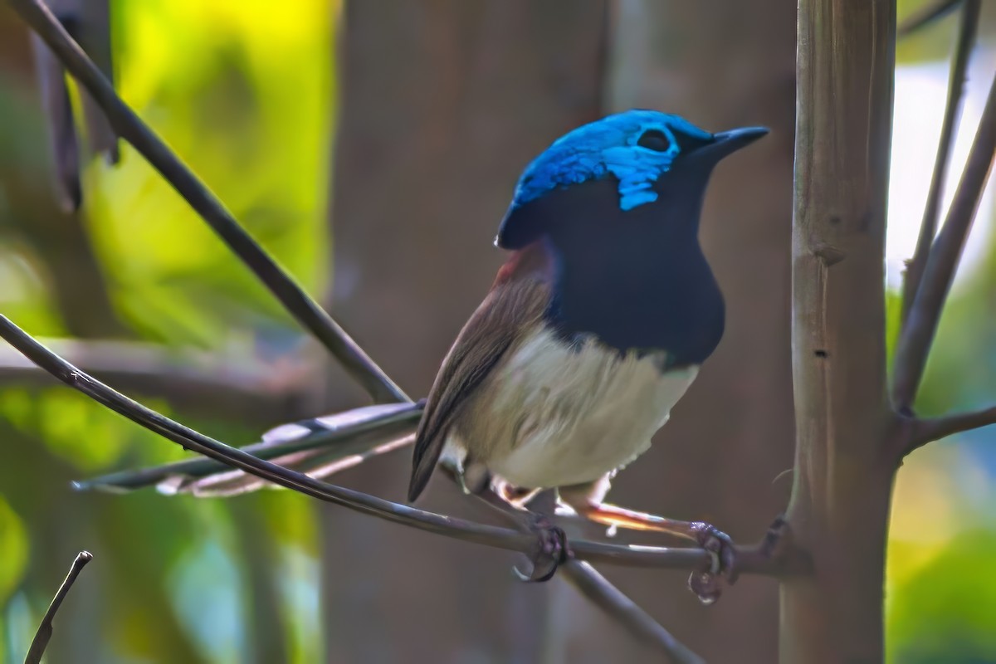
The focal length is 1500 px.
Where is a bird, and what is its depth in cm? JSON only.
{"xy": [554, 343], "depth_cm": 21.1}
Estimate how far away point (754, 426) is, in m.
0.275
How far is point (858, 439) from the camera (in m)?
0.200
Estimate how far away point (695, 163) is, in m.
0.204
